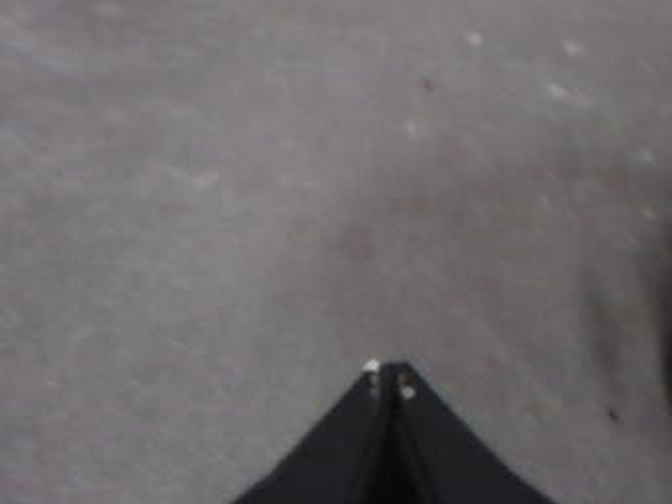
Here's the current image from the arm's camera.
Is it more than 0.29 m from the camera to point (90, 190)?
yes

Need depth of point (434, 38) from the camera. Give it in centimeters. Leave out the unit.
55.9

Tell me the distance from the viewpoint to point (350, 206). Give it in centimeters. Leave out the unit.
39.4

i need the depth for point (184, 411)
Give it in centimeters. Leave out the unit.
29.1

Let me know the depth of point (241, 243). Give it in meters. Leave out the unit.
0.368

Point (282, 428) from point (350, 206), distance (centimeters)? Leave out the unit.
13.4

